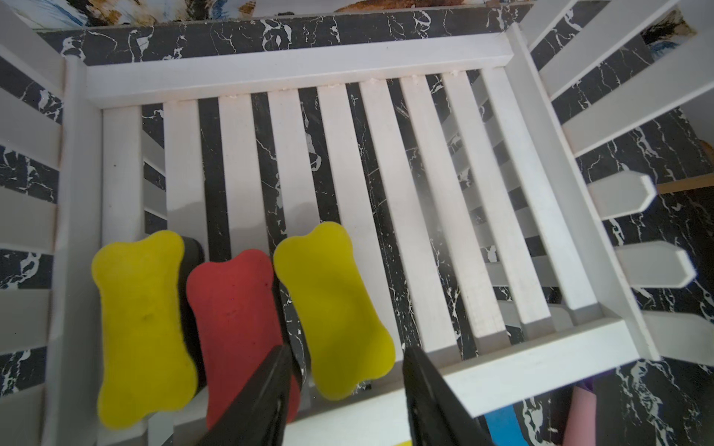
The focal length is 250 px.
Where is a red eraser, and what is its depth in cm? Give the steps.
Position in the image: (229, 288)
Edge pixels: (200, 343), (281, 331)
Span in the image = √((281 − 200)² + (343 − 331)²) = 82 px
Physical span ≈ 3.3 cm
Distance = focal length × physical span / span in the image = 250 × 3.3 / 82 = 10.1 cm
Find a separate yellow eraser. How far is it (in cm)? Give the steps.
Position in the image: (350, 344)
Edge pixels: (301, 323), (368, 295)
Span in the image = √((368 − 301)² + (323 − 295)²) = 73 px
Physical span ≈ 3.2 cm
Distance = focal length × physical span / span in the image = 250 × 3.2 / 73 = 11.0 cm
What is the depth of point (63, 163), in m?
0.121
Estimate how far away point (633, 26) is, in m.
0.121
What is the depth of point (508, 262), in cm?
15.0
